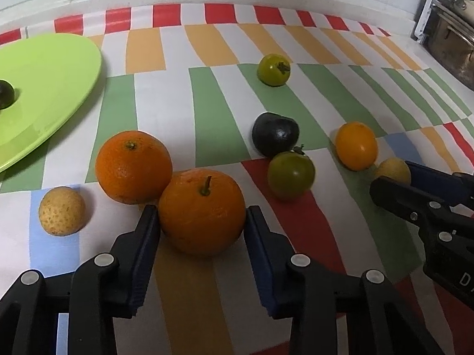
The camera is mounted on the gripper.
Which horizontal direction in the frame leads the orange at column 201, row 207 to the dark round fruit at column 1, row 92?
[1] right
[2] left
2
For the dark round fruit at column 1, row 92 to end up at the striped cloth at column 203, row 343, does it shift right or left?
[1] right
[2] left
1
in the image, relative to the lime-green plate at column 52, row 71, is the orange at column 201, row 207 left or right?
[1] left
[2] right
2
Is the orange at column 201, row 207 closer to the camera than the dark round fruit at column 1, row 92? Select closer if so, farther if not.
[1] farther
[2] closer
2
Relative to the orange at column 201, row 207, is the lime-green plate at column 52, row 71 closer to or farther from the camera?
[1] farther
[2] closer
1
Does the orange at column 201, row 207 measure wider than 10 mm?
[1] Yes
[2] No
1
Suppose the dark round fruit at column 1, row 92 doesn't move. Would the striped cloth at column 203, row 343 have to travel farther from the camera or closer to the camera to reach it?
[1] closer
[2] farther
2
